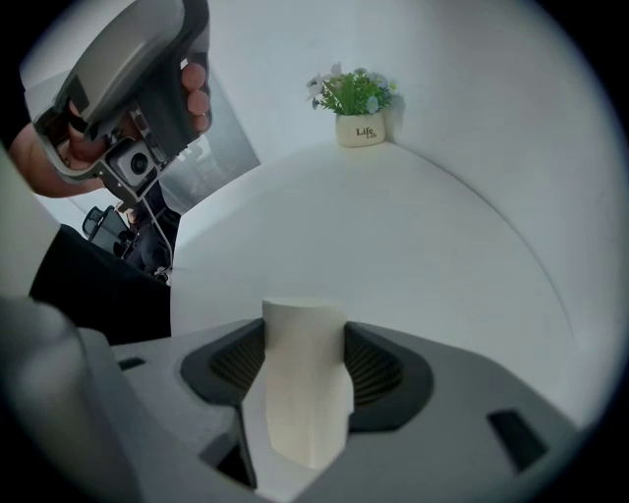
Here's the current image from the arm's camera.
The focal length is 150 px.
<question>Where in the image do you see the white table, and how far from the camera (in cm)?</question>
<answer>(414,236), 16 centimetres</answer>
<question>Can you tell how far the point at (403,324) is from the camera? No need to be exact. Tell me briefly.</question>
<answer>Its depth is about 12 centimetres.</answer>
